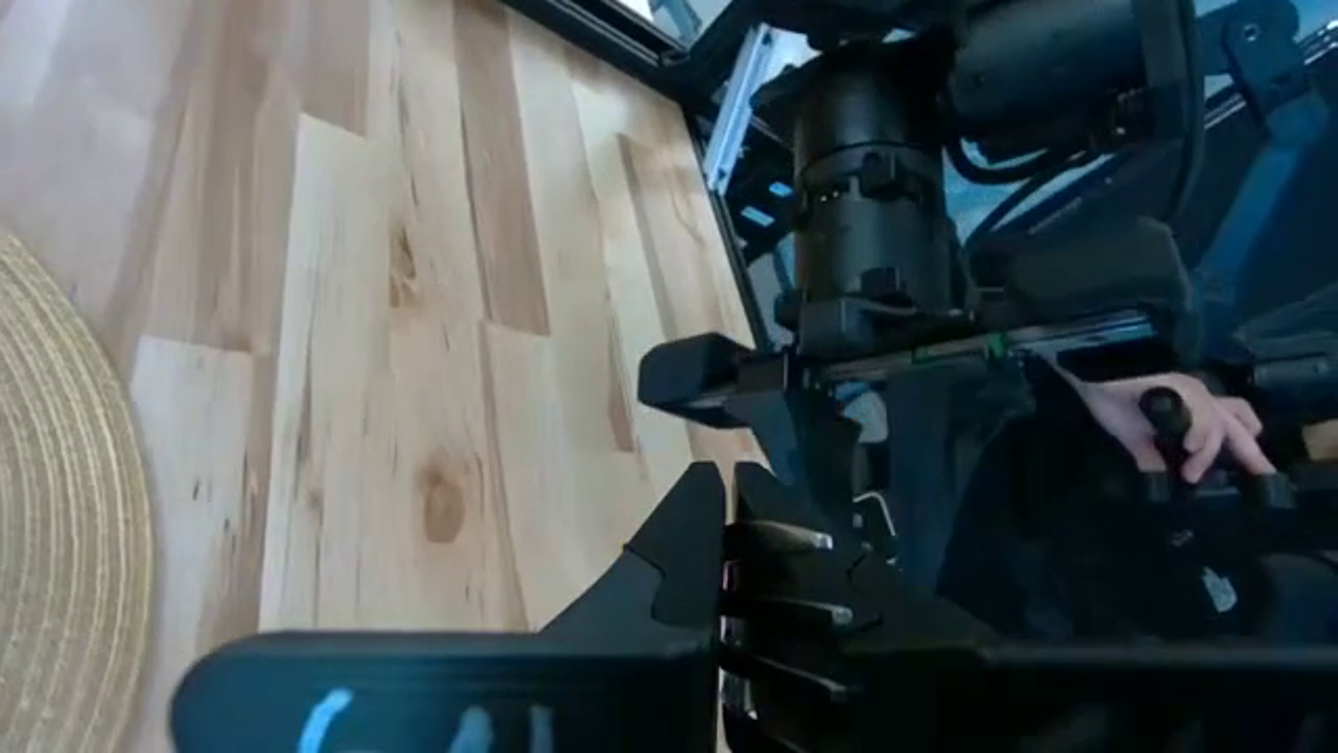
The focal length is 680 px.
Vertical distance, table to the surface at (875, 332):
0.181 meters
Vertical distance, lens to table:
0.259 meters
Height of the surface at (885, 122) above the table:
0.210 meters
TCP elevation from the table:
0.191 meters
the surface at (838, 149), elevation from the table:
0.195 meters
